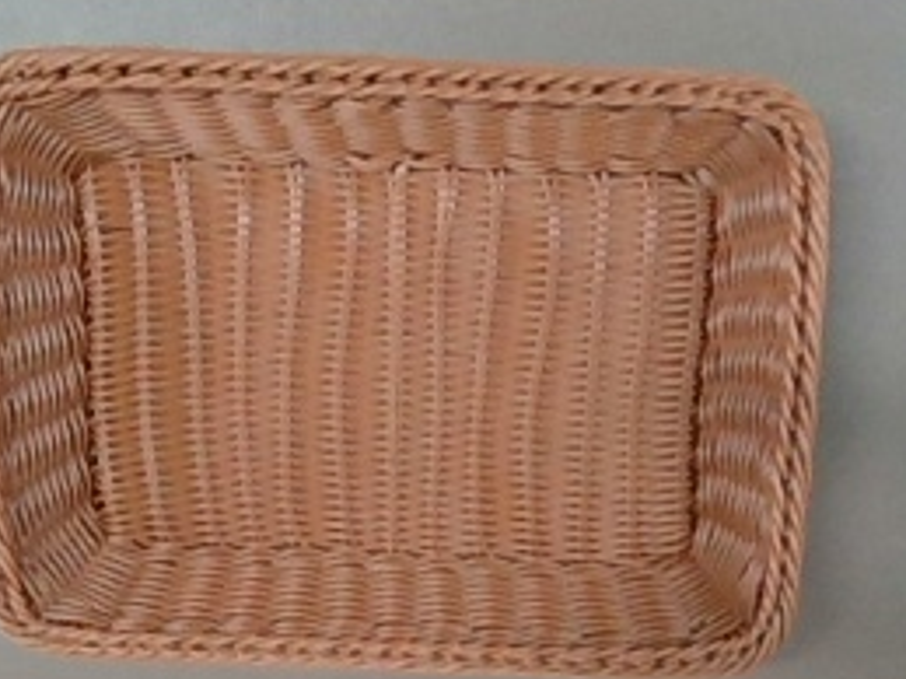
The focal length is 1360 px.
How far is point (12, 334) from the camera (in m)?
0.561
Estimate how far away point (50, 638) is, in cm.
57.4
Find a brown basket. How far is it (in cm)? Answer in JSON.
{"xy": [372, 358], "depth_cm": 60.4}
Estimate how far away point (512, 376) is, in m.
0.606
